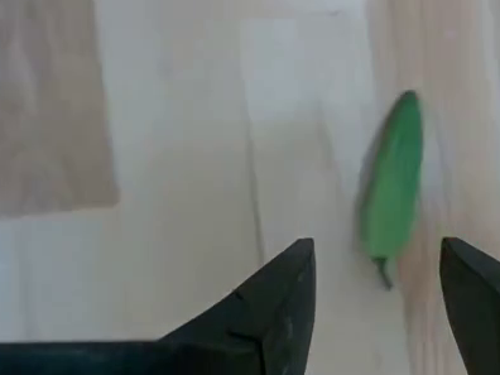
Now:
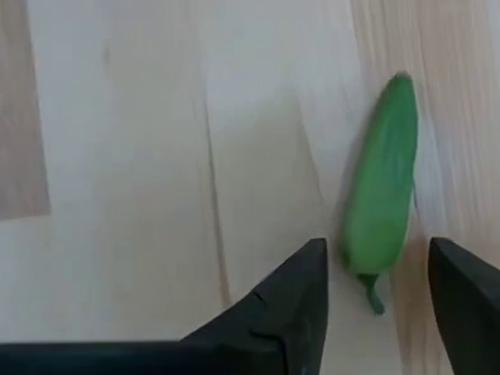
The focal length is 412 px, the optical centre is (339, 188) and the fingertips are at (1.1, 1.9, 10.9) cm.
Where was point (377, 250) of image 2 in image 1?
[389, 238]
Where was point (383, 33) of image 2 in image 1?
[395, 56]
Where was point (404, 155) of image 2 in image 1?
[413, 159]
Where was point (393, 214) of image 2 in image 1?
[402, 208]
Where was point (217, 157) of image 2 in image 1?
[257, 158]
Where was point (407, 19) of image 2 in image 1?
[415, 44]
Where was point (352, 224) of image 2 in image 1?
[369, 214]
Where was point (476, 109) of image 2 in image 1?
[472, 119]
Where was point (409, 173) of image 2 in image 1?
[417, 174]
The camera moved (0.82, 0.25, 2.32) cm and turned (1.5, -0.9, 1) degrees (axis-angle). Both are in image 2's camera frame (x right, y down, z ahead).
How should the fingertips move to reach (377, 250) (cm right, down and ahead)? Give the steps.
In image 1: (389, 238)
Lens distortion: small
Without the rotation = (389, 238) rotated by (-1.5, 0.9, -1) degrees = (397, 248)
Disparity in x = 397 - 377 = 20 px
Pixels from centre = 397 - 339 = 58 px
Depth = (focal length * move right - pixels from centre * move ahead) / disparity = (412 * 0.82 - 58 * 2.32) / 20 = (337.84 - 134.56) / 20 = 203.28 / 20 = 10.2 cm
Right of the camera = (x - centre x) * depth / focal length = (377 - 339) * 10.2 / 412 = 0.9 cm
Down from the camera = (y - centre y) * depth / focal length = (250 - 188) * 10.2 / 412 = 1.5 cm
Offset = (right, down, depth) - fingertips = (0.9, 1.5, 10.2) - (1.1, 1.9, 10.9) = (-0.2, -0.4, -0.7) cm
If I closed now, would that point be between the fingertips? yes
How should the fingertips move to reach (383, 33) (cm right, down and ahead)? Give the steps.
In image 1: (395, 56)
Lens distortion: small
Without the rotation = (395, 56) rotated by (-1.5, 0.9, -1) degrees = (399, 67)
Disparity in y = 67 - 33 = 34 px
Pixels from centre = 67 - 188 = -121 px
Depth = (focal length * move down - pixels from centre * move ahead) / disparity = (412 * 0.25 - (-121) * 2.32) / 34 = (103 - (-280.72)) / 34 = 383.72 / 34 = 11.3 cm
Right of the camera = (x - centre x) * depth / focal length = (383 - 339) * 11.3 / 412 = 1.2 cm
Down from the camera = (y - centre y) * depth / focal length = (33 - 188) * 11.3 / 412 = -4.3 cm
Offset = (right, down, depth) - fingertips = (1.2, -4.3, 11.3) - (1.1, 1.9, 10.9) = (0.1, -6.2, 0.4) cm
If I closed now, would that point be between the fingertips? no
